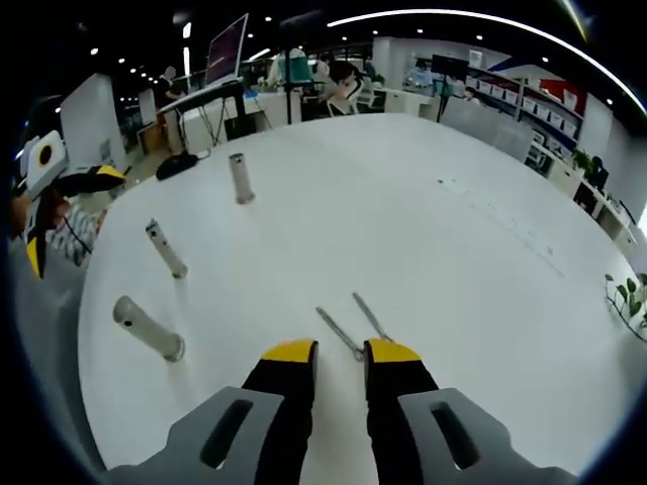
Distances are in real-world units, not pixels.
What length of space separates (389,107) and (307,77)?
6.652 ft

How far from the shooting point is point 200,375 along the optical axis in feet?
0.366

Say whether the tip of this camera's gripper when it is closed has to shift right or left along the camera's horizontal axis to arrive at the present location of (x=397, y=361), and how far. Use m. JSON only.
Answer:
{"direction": "right", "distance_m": 0.023}

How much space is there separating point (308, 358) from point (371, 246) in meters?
0.138

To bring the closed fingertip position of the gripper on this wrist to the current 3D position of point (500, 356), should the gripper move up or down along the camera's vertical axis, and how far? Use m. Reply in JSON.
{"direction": "down", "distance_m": 0.027}

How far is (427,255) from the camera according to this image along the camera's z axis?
0.650 feet

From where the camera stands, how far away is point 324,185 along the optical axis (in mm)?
290

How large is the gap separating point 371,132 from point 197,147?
6.091 ft

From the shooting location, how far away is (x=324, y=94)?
1798 millimetres

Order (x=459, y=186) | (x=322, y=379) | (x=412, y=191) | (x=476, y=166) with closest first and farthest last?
(x=322, y=379)
(x=412, y=191)
(x=459, y=186)
(x=476, y=166)

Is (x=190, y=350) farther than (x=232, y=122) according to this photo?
No

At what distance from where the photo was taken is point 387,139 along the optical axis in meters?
0.465

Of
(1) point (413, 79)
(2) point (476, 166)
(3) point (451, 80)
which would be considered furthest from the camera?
(1) point (413, 79)

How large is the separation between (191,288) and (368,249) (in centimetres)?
17.3

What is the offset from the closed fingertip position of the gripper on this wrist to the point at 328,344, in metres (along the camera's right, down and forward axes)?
(-0.008, 0.005, 0.013)

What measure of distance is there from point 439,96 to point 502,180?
374.7cm

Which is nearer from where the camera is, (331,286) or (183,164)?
(331,286)

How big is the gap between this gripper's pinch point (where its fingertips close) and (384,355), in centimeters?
4.5

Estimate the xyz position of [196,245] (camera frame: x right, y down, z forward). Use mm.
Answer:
(-153, -2, 205)

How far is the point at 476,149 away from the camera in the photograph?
1.738ft

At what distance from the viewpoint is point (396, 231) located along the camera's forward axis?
0.222 m

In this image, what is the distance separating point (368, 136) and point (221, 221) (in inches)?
16.07

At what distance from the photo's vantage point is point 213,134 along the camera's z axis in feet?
5.065

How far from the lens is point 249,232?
0.219m

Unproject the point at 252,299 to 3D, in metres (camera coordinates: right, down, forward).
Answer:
(-0.066, 0.043, 0.162)

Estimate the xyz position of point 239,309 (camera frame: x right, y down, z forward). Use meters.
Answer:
(-0.076, 0.050, 0.154)
